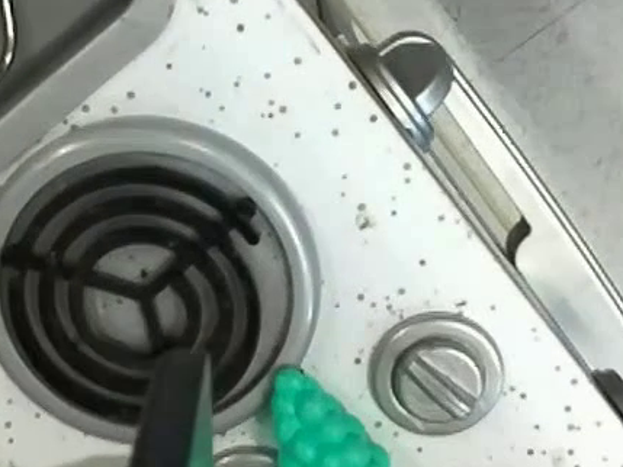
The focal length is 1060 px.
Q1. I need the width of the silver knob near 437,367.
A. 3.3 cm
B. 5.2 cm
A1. B

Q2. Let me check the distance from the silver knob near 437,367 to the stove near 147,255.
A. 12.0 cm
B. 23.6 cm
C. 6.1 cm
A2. A

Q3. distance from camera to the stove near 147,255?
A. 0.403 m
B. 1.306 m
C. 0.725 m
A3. A

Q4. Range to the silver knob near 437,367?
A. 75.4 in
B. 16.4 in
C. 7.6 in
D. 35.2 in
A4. B

